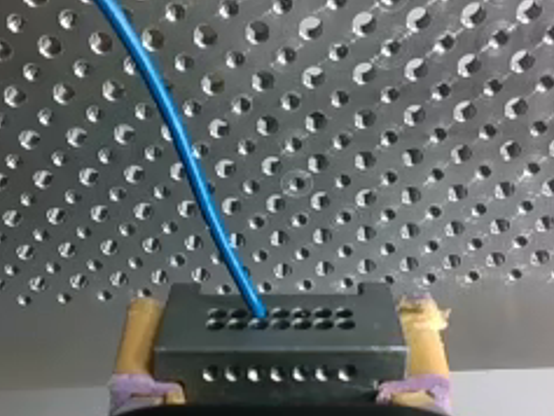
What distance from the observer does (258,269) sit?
33.5 centimetres

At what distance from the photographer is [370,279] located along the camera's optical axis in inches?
13.30

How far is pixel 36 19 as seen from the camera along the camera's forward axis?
264 millimetres

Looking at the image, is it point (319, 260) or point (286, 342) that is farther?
point (319, 260)

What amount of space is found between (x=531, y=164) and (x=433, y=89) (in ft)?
0.19

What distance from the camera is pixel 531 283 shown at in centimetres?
33.7

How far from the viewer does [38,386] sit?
15.21 inches

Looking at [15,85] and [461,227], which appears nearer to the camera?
[15,85]

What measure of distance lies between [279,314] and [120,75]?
0.18 metres

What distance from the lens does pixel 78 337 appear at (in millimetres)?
363

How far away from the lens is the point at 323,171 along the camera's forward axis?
30.2cm

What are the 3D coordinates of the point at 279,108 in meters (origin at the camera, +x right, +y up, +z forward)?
(0.001, 0.040, 0.284)

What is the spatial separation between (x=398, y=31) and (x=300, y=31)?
3.7 cm

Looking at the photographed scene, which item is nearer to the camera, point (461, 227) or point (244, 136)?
point (244, 136)

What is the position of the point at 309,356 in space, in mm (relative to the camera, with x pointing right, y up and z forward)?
(5, -23, 108)

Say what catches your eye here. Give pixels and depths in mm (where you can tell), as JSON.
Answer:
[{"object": "blue cable", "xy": [174, 129]}, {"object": "dark connector", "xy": [274, 340], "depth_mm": 110}]

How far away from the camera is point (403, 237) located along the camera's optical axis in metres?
0.32

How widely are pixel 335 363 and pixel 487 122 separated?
20.2 centimetres
